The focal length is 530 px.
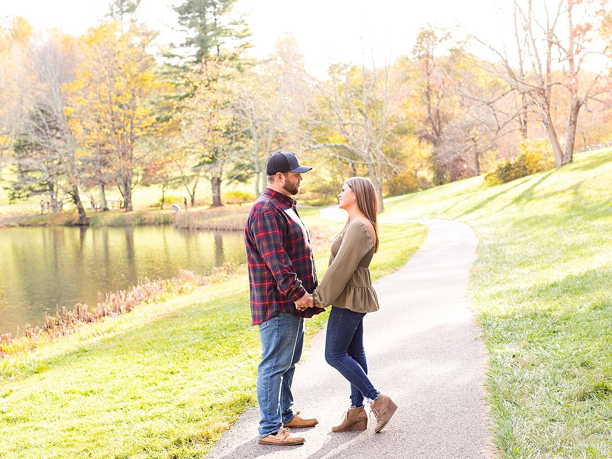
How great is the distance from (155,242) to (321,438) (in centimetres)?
2371

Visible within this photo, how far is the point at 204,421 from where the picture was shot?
4770mm

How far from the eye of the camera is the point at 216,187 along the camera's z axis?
136ft

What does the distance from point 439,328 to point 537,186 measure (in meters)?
19.7

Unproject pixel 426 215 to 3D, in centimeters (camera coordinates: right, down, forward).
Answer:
(607, -71, 2656)

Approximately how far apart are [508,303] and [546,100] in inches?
912

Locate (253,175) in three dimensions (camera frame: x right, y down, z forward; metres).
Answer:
(-4.12, -4.29, 41.83)

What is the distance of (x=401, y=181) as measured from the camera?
44595 mm

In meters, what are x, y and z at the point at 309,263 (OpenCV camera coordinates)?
(0.03, 0.28, 4.29)

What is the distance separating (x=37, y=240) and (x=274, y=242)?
94.2 feet

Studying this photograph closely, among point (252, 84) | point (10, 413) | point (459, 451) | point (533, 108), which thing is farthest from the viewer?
point (533, 108)

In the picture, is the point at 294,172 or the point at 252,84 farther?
the point at 252,84

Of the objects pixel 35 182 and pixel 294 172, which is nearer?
pixel 294 172

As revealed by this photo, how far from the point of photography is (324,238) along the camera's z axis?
71.9 feet

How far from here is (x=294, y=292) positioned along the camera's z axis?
4.02 metres

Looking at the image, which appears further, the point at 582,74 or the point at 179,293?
the point at 582,74

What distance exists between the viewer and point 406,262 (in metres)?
13.1

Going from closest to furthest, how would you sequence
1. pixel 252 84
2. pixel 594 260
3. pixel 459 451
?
1. pixel 459 451
2. pixel 594 260
3. pixel 252 84

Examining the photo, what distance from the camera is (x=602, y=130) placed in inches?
2044

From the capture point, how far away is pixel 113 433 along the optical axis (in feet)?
15.9

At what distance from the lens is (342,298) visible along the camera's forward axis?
14.0 ft

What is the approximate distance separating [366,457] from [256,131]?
33.9 metres

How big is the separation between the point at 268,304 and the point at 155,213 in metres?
36.3
